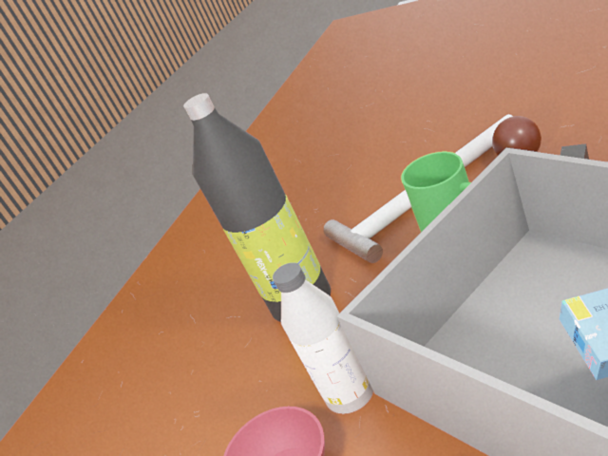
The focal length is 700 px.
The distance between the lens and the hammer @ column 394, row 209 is ninety-nine centimetres.
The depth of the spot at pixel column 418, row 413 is seventy-one centimetres.
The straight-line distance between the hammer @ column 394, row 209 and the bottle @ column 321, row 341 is thirty-four centimetres.
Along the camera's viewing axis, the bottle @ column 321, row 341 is seventy centimetres out.
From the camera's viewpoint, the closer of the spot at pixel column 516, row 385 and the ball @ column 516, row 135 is the spot at pixel column 516, row 385.
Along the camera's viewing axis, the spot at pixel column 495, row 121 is one hundred twelve centimetres out.
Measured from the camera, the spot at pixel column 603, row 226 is seventy-eight centimetres away.
